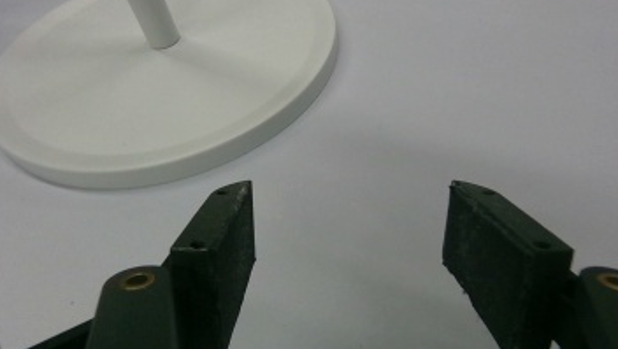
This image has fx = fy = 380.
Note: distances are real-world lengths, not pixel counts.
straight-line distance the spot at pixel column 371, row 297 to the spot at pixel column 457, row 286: 30 millimeters
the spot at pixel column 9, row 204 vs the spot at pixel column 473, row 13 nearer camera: the spot at pixel column 9, row 204
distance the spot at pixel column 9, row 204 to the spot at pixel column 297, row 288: 141 millimeters
